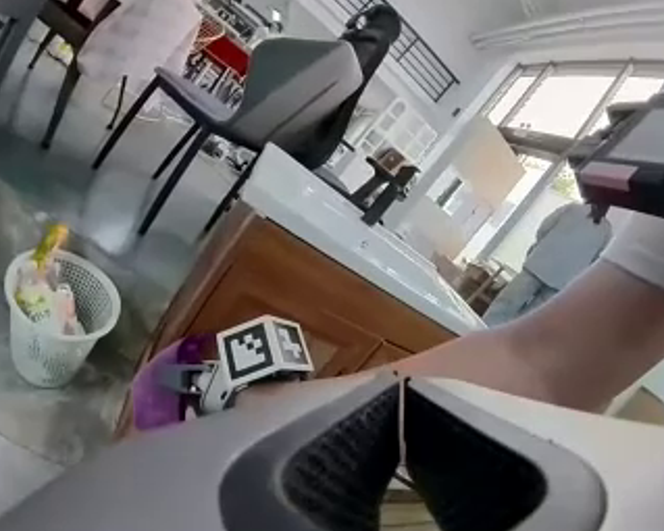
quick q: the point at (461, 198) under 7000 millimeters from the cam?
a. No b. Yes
b. Yes
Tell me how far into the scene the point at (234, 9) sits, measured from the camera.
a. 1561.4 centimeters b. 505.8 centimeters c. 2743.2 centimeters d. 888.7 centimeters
b. 505.8 centimeters
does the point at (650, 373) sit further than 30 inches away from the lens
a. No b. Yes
b. Yes
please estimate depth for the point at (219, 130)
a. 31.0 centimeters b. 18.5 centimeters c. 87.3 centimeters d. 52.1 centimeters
c. 87.3 centimeters
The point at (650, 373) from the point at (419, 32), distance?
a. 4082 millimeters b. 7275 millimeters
b. 7275 millimeters
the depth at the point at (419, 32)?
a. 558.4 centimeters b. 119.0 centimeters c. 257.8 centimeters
a. 558.4 centimeters
